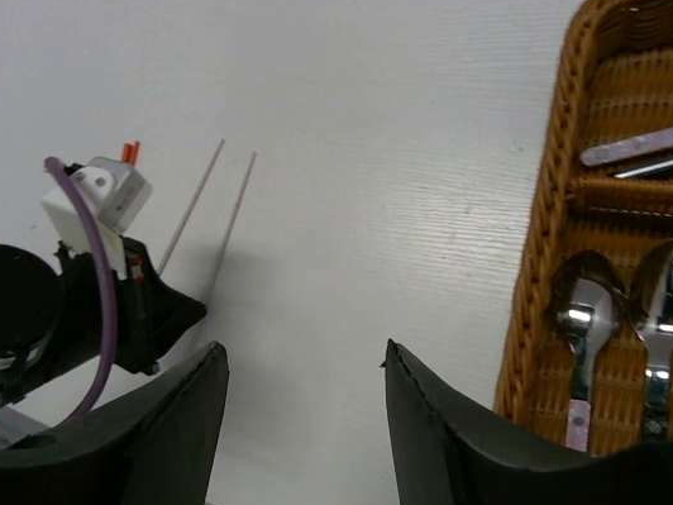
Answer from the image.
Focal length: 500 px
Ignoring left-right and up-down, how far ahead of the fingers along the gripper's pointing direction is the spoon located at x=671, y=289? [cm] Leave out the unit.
10.2

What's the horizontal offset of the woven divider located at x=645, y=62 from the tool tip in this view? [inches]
right by 8.4

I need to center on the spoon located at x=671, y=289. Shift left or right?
right

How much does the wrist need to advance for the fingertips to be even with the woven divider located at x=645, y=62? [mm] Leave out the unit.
239

